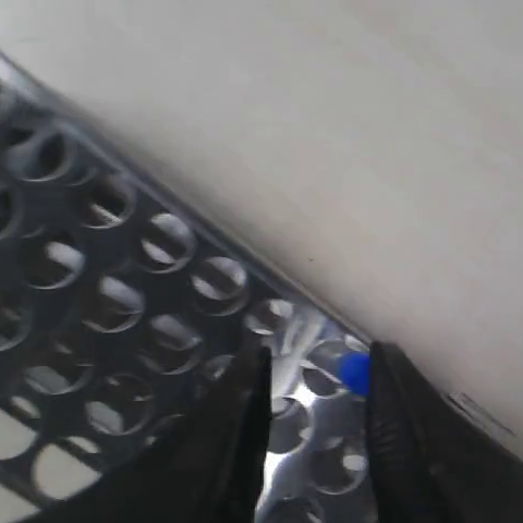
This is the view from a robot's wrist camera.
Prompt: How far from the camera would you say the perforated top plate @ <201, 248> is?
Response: 19.1 centimetres

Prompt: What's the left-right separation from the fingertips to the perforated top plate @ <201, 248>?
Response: 4.3 centimetres to the left

